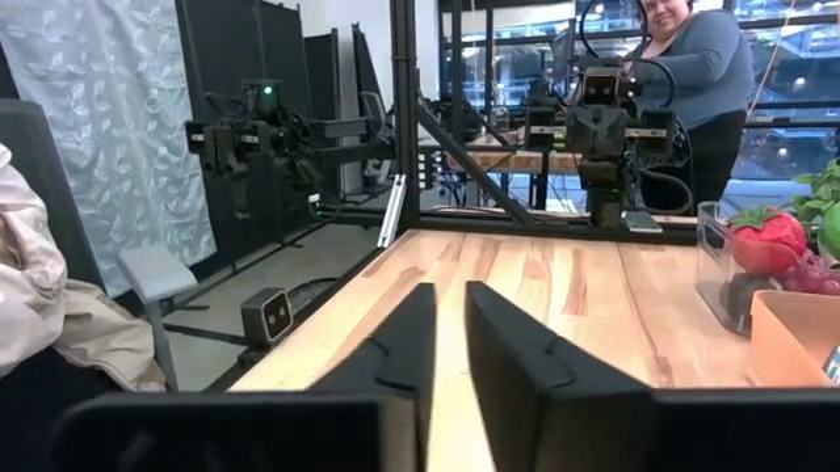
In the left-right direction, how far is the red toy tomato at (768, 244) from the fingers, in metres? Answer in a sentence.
The off-center distance of the red toy tomato at (768, 244) from the gripper centerline is 0.325m to the right.
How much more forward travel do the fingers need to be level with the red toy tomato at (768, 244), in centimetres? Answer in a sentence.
The forward distance from the fingertips along the approach axis to the red toy tomato at (768, 244) is 28.0cm.
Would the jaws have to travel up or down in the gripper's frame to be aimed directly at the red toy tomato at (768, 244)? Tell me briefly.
You'd move down.
